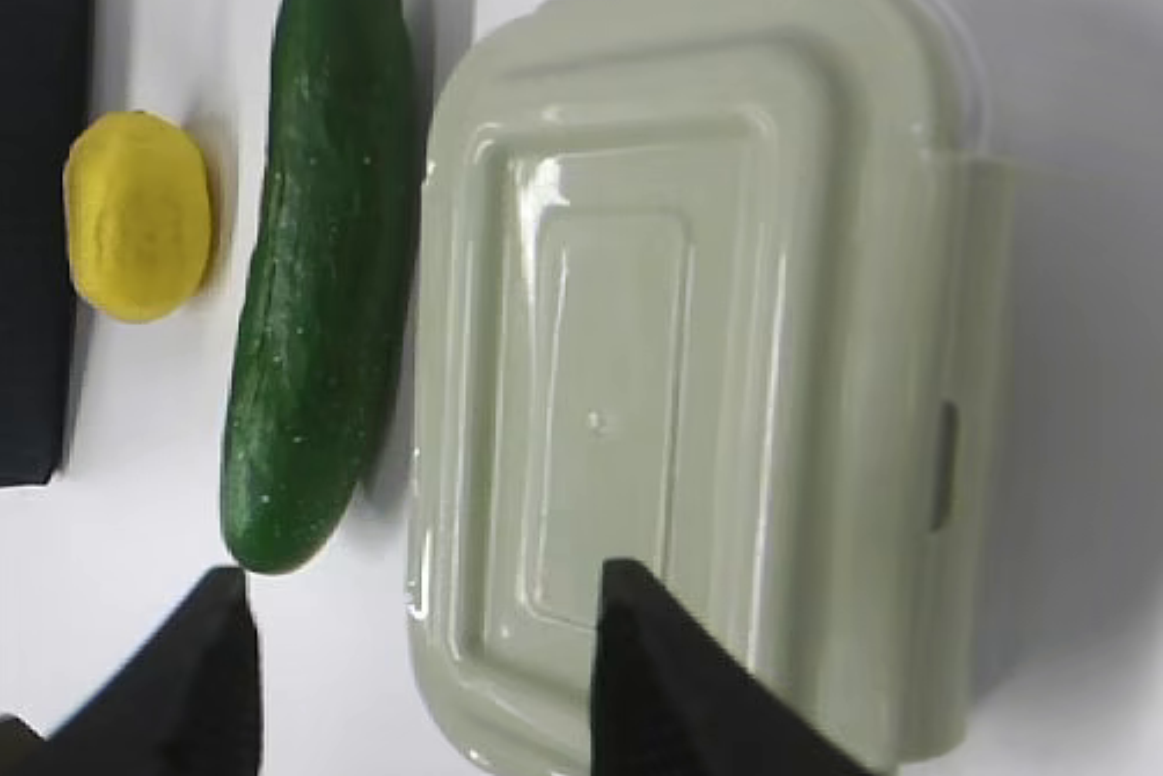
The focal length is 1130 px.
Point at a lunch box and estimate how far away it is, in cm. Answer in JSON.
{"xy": [698, 353], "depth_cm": 17.2}
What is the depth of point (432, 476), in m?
0.22
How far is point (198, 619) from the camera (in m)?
0.10
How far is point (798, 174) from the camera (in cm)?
15.9
